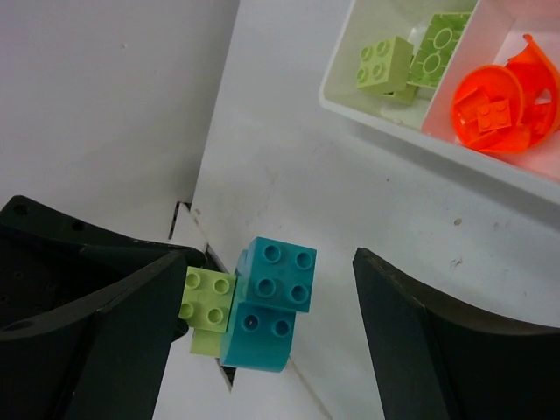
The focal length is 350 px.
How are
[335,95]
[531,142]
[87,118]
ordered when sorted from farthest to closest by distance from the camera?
[87,118], [335,95], [531,142]

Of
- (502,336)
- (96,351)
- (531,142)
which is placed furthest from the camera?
(531,142)

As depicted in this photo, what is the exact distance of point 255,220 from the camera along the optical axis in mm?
467

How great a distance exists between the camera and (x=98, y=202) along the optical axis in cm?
68.8

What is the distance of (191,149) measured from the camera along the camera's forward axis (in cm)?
73.7

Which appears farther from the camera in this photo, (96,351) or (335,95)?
(335,95)

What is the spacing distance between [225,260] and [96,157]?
1.114 feet

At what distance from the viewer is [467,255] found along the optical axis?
22.1 centimetres

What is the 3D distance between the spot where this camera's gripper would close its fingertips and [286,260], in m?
0.021

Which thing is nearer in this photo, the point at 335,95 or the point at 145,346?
the point at 145,346

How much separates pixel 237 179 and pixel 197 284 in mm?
359

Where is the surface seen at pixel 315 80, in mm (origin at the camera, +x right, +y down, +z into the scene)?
(38, -146, 384)

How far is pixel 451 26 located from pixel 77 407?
266 mm

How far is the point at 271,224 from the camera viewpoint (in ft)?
1.411

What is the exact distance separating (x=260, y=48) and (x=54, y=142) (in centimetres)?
40.3

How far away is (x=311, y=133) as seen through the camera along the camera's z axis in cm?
37.9

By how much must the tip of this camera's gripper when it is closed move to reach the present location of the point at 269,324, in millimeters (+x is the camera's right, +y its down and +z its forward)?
(-1, 36, 23)

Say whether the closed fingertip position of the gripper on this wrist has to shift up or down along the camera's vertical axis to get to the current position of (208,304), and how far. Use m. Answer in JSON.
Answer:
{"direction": "down", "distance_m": 0.030}

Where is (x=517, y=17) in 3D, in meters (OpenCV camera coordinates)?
(0.140, -0.116, 0.202)

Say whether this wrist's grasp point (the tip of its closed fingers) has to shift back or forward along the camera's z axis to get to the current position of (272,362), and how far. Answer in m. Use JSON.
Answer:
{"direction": "forward", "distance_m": 0.023}

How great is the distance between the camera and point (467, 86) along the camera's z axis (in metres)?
0.199

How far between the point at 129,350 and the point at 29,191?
2.214 feet

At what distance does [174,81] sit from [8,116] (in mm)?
281

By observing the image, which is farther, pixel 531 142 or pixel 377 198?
pixel 377 198

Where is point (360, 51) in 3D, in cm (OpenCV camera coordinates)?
(6.1, -12.3, 26.3)

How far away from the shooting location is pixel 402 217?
0.874ft

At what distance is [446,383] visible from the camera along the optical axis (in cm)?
6.6
